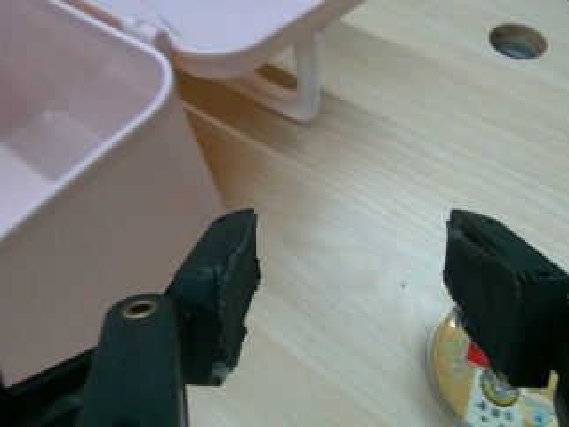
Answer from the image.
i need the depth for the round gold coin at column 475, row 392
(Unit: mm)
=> Approximately 176 millimeters.
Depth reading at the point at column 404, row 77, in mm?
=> I'd say 316 millimeters.
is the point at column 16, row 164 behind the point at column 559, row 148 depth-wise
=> yes
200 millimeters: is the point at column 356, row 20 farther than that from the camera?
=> yes
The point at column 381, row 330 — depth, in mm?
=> Approximately 218 millimeters.
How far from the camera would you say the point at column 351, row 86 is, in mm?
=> Estimated at 317 millimeters.
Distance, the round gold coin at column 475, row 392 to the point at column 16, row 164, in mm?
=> 341 millimeters
